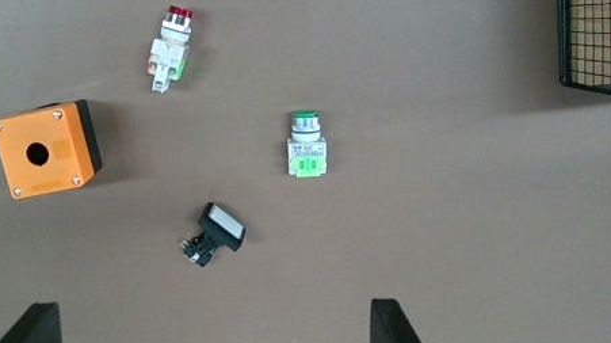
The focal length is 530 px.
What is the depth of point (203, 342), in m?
0.59
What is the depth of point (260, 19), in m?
0.53
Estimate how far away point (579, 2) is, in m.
0.51
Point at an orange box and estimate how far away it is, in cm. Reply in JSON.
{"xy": [48, 145], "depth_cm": 48.4}
